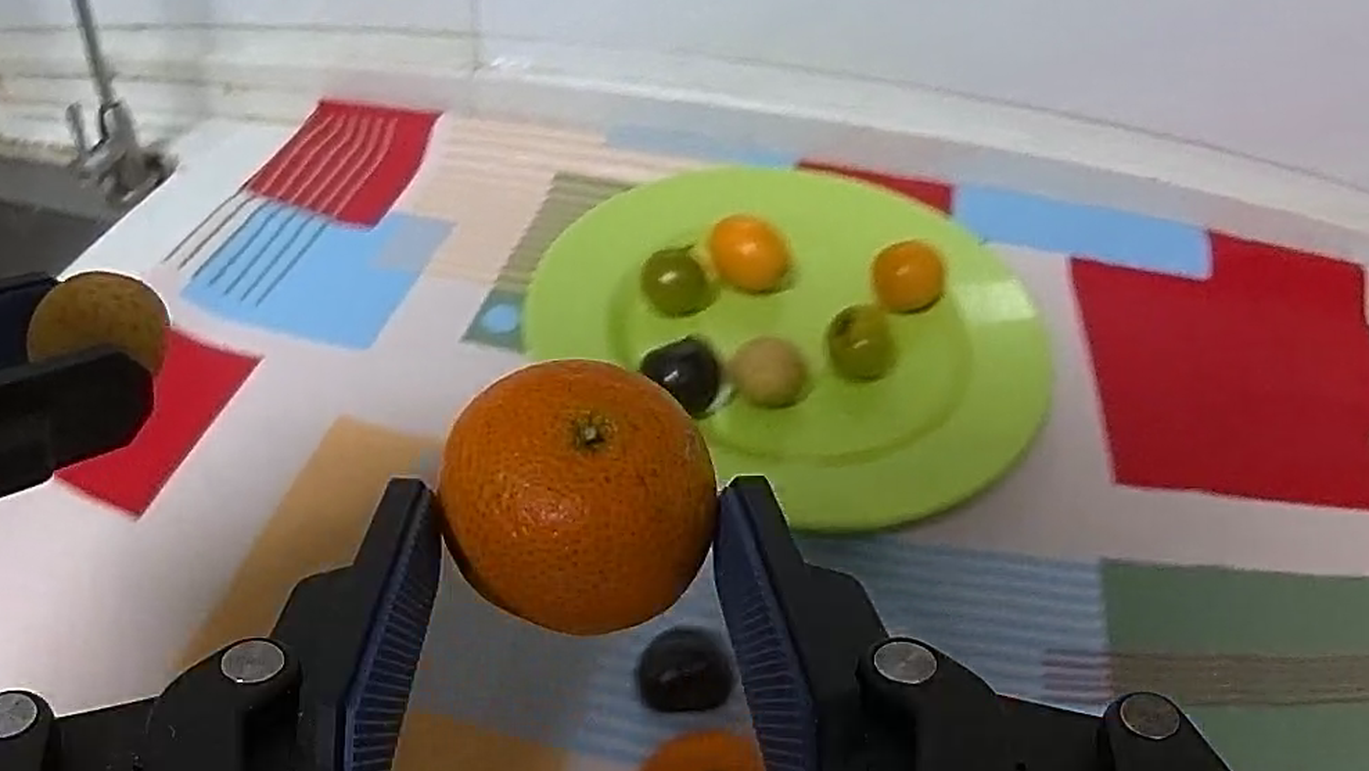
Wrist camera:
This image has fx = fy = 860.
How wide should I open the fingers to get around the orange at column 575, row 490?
Maybe 3.7 cm.
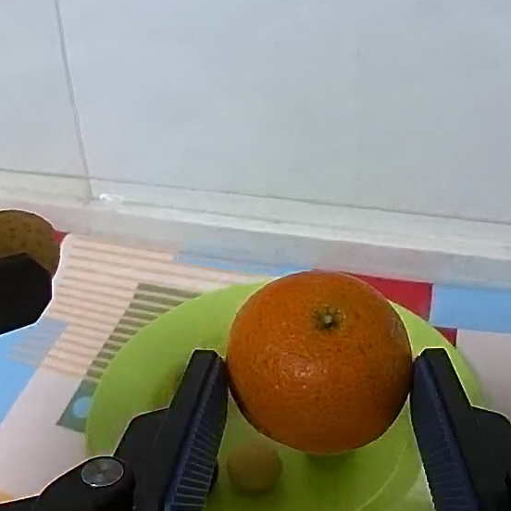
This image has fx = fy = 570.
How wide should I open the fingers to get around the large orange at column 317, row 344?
Maybe 3.8 cm.
